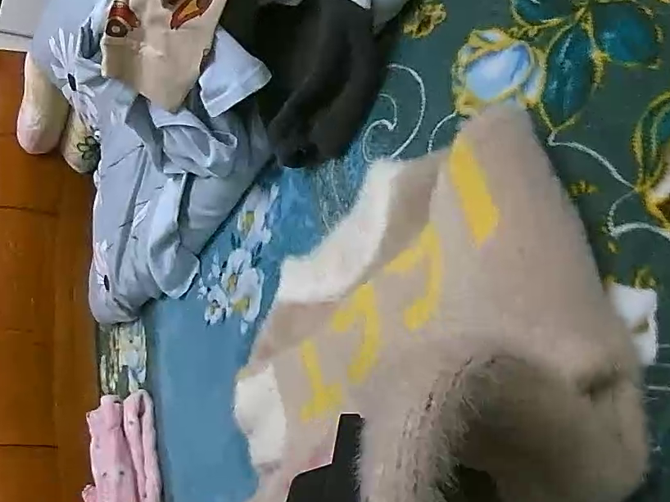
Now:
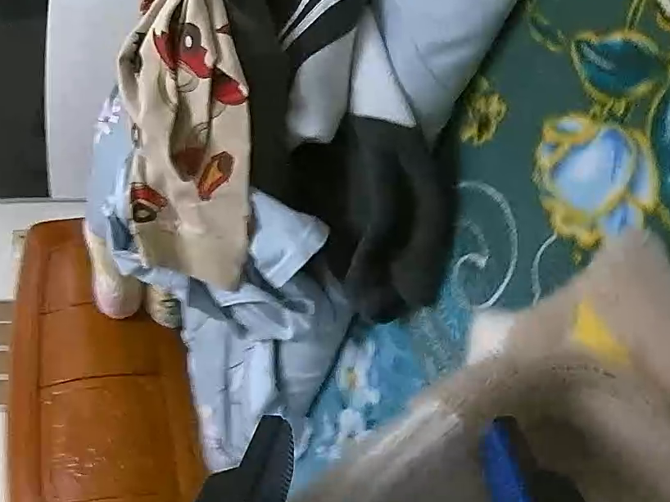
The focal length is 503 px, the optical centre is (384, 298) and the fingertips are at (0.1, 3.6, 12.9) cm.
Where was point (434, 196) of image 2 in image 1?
[367, 69]
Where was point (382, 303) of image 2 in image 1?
[298, 149]
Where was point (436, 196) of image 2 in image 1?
[369, 69]
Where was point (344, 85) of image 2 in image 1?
out of view
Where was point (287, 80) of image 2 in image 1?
out of view
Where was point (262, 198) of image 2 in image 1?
[224, 36]
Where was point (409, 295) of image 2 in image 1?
[323, 145]
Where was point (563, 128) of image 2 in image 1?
[485, 37]
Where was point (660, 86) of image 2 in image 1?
[567, 23]
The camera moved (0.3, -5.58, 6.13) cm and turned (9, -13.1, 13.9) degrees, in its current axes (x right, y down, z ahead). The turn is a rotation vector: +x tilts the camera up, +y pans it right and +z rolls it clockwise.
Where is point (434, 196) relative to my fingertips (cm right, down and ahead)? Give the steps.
Same point in image 1: (367, 69)
Lens distortion: too large to triangulate
Depth ≈ 32.0 cm
Right of the camera = (x - centre x) × depth / focal length = (434 - 384) × 32.0 / 503 = 3.2 cm
Down from the camera = (y - centre y) × depth / focal length = (196 - 298) × 32.0 / 503 = -6.5 cm
Offset = (right, down, depth) - fingertips = (3.2, -6.5, 32.0) - (0.1, 3.6, 12.9) = (3.1, -10.1, 19.1) cm
If I closed now, would that point be between the fingertips? no
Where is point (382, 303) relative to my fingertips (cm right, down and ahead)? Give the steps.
Same point in image 1: (298, 149)
Lens distortion: too large to triangulate
Depth ≈ 36.5 cm
Right of the camera = (x - centre x) × depth / focal length = (382 - 384) × 36.5 / 503 = -0.1 cm
Down from the camera = (y - centre y) × depth / focal length = (303 - 298) × 36.5 / 503 = 0.4 cm
Offset = (right, down, depth) - fingertips = (-0.1, 0.4, 36.5) - (0.1, 3.6, 12.9) = (-0.2, -3.2, 23.6) cm
If I closed now, would that point be between the fingertips? no
